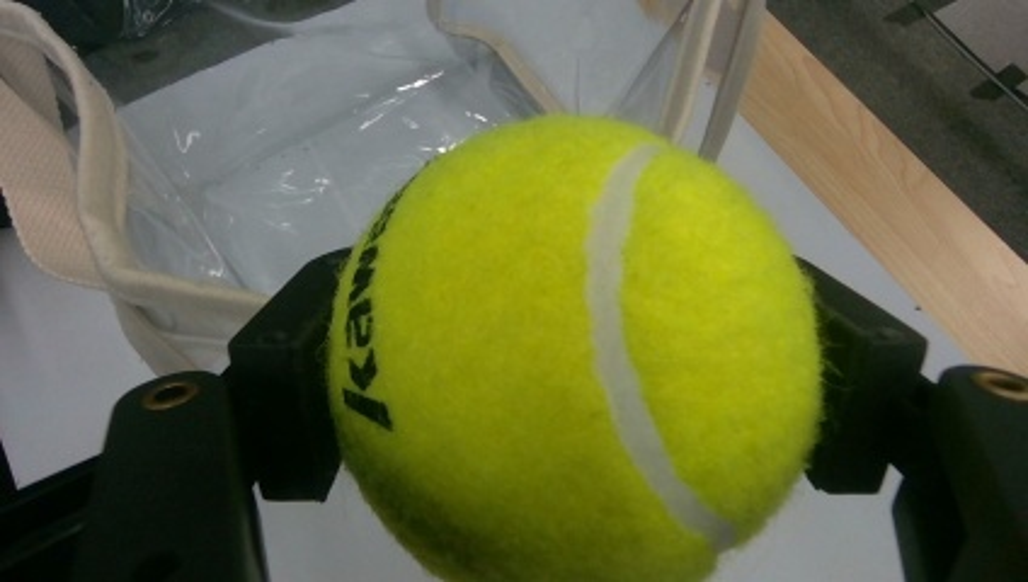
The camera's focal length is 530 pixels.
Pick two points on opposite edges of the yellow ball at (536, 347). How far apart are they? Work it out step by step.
True size ≈ 6.6 cm
Opposite edges: (330, 347), (820, 347)
Size in pixels = 820 − 330 = 490 px
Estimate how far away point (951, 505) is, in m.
0.06
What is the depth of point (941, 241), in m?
0.36
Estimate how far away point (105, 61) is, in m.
0.35
